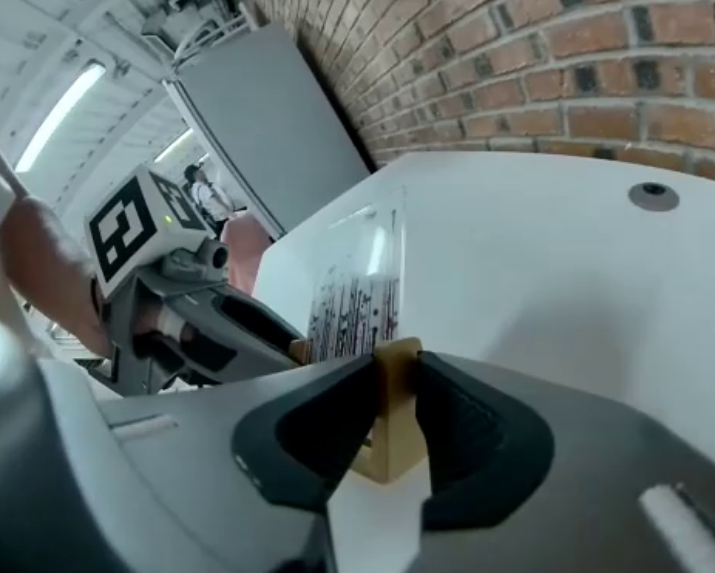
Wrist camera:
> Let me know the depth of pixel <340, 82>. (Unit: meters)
0.757 meters
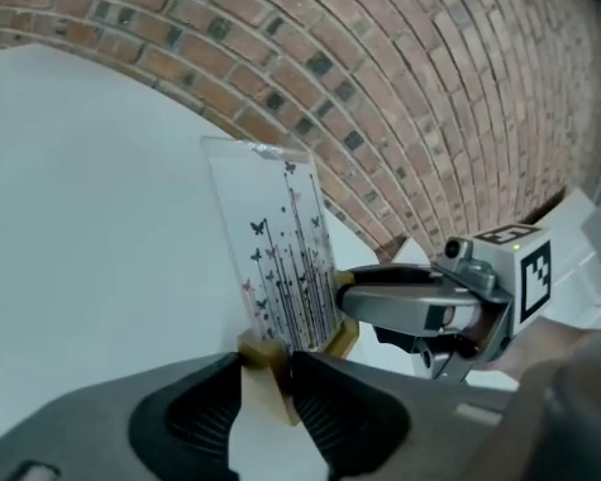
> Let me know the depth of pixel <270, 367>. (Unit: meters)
0.087 meters
